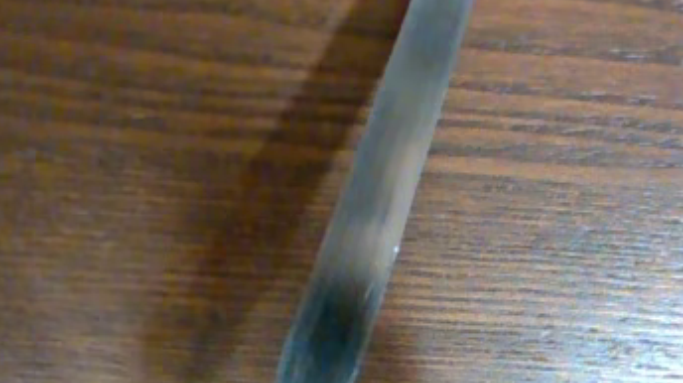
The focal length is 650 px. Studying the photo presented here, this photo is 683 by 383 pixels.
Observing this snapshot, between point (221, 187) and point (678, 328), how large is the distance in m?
0.077

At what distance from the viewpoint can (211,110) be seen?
9.5 cm

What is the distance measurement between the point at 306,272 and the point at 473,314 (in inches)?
1.10

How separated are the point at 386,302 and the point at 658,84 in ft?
0.168

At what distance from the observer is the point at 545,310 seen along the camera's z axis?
4.14 inches

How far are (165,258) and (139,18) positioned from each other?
0.036 m

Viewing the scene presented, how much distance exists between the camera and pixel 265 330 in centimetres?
10.3

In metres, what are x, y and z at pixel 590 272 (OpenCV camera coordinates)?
(0.039, 0.013, 0.104)

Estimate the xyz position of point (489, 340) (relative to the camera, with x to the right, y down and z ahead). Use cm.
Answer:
(2.4, 2.4, 10.6)

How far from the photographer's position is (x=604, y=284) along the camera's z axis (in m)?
0.105

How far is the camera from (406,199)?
0.099 meters

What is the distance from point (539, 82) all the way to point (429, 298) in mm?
36

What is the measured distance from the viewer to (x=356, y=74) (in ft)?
0.313

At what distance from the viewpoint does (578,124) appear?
3.90 inches

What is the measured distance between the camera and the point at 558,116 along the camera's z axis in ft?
0.324

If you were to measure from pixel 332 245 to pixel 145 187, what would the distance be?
3.0 cm

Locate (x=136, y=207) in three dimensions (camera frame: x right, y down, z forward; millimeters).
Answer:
(-32, 2, 97)

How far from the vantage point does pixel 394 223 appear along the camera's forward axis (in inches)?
3.93
